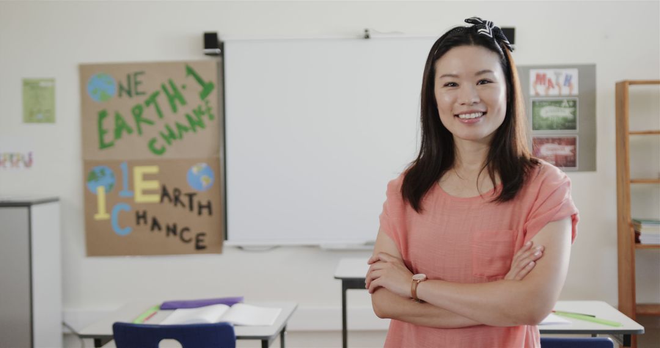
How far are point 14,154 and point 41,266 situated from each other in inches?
30.0

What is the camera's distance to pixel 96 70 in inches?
142

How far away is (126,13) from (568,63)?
8.80ft

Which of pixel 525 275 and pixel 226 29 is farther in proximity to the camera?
pixel 226 29

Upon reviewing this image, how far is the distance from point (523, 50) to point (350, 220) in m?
1.45

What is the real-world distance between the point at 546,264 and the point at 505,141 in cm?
25

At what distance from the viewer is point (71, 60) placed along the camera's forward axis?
142 inches

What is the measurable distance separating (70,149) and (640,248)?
3477 millimetres

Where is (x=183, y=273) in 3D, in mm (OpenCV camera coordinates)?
(-907, 613, 3641)

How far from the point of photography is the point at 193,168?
3604mm

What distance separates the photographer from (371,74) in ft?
11.6

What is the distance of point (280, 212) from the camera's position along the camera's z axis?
3.57 meters

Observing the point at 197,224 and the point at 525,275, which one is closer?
the point at 525,275

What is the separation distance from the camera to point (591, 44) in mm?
3523

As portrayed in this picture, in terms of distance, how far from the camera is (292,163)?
3.56 metres

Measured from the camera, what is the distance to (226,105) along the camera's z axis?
356cm

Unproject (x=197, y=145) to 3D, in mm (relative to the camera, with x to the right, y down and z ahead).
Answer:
(-807, -173, 3600)

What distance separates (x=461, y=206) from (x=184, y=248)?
9.06 ft

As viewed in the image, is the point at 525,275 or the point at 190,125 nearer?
the point at 525,275

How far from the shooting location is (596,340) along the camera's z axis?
64.0 inches

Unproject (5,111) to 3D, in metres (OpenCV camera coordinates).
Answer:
(-2.01, -0.39, 3.65)
